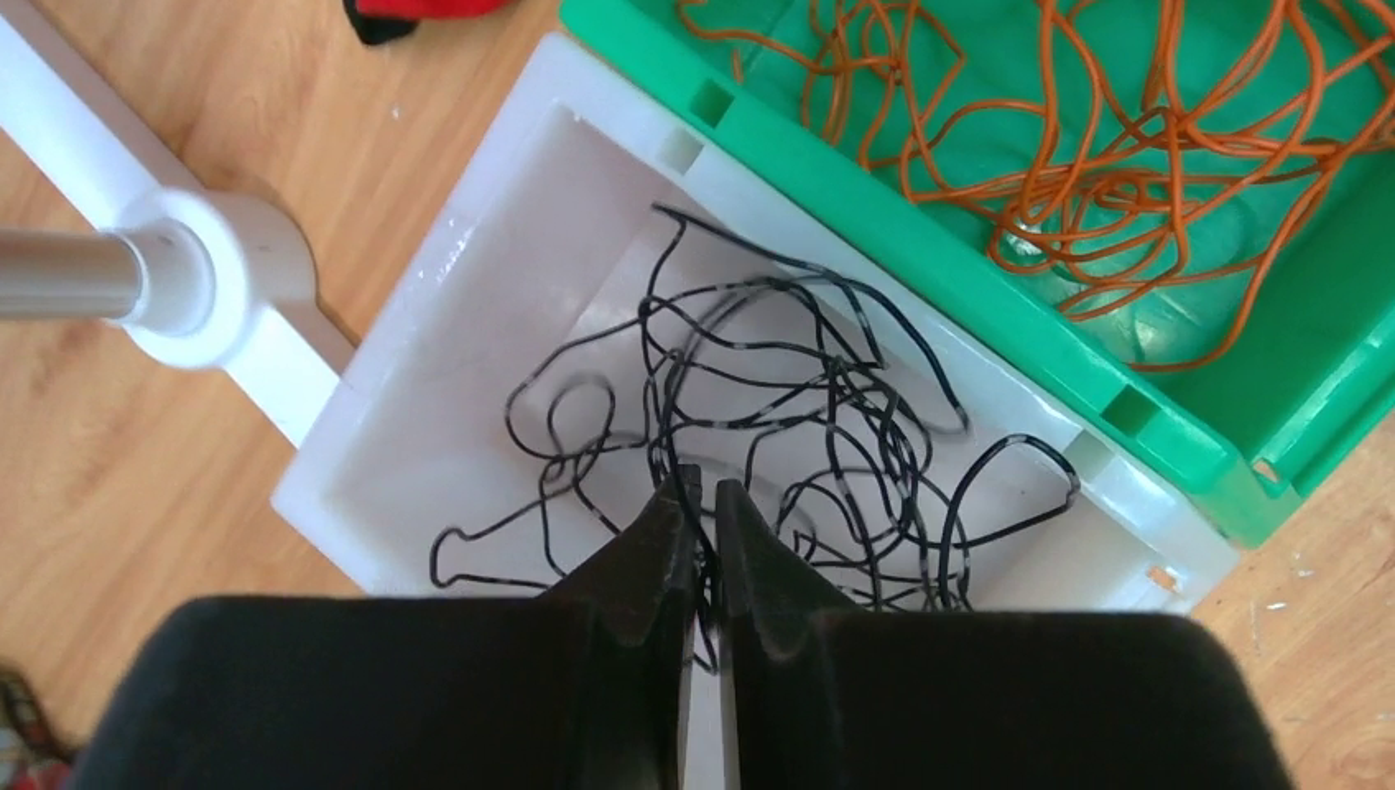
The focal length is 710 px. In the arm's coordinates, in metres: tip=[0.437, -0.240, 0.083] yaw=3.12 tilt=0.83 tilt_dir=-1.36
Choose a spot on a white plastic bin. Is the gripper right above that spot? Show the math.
White plastic bin: pixel (525, 275)
Spot straight below the gripper: (759, 453)
Error right in the picture ~ -0.043 m
Error up in the picture ~ 0.045 m
Picture right, in the arm's axes = (cos(yaw), sin(yaw)) = (cos(3.12), sin(3.12)) = (-1.000, 0.022)
Picture up, in the arm's axes = (-sin(yaw), cos(yaw)) = (-0.022, -1.000)
Move = error right * picture right + error up * picture up = -0.043 * (-1.000, 0.022) + 0.045 * (-0.022, -1.000) = (0.042, -0.046) m
Goal = tip + move = (0.437, -0.240) + (0.042, -0.046) = (0.479, -0.286) m
Length of the move = sqrt(0.042**2 + (-0.046)**2) = 0.062 m
Lined up (within 0.02 m)? 0.062 >= 0.02, so no
